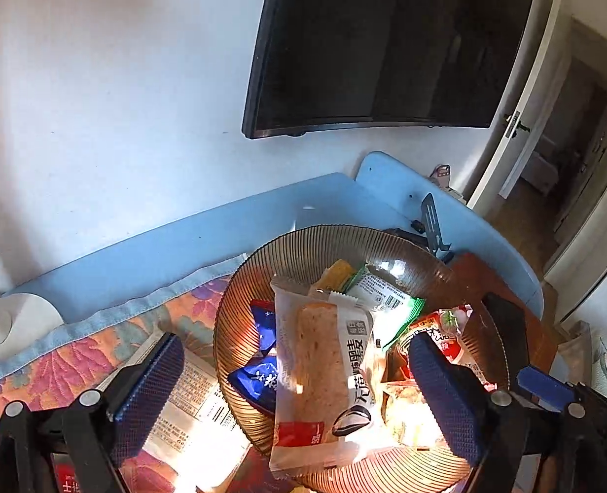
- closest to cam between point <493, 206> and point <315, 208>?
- point <315, 208>
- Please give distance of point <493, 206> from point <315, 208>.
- 305.1 centimeters
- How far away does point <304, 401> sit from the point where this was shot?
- 17.0 centimeters
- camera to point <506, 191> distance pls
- 289.7 centimeters
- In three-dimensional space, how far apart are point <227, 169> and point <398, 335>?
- 30.6 centimeters
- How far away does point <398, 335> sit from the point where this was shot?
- 26.3 centimeters
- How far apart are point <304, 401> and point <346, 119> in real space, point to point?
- 30.1 centimeters
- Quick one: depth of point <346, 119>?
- 33.7 centimeters
